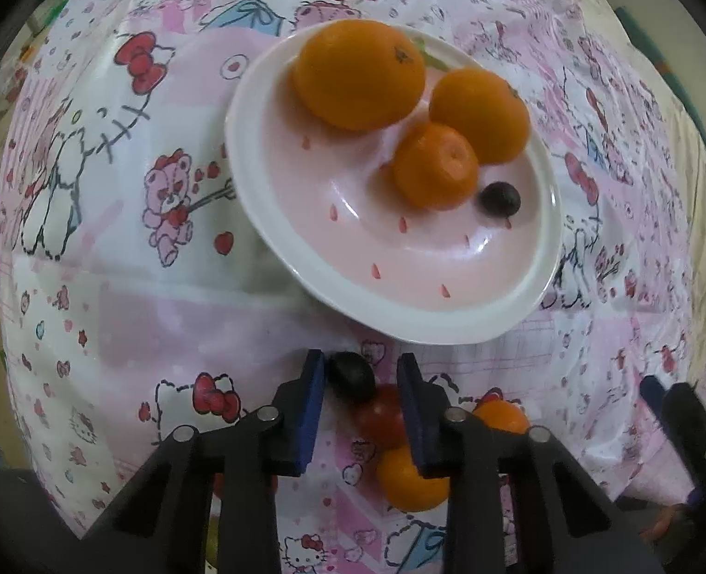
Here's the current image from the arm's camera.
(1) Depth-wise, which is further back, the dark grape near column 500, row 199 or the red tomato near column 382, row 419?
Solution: The dark grape.
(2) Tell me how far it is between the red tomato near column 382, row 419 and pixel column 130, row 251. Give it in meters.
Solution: Roughly 0.134 m.
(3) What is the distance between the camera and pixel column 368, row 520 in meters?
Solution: Roughly 0.118 m.
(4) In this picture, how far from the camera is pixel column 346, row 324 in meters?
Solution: Roughly 0.129 m.
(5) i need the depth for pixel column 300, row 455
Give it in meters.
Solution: Roughly 0.065 m.
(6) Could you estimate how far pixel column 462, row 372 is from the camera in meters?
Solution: Roughly 0.143 m.
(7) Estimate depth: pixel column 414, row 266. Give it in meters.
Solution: Roughly 0.137 m.
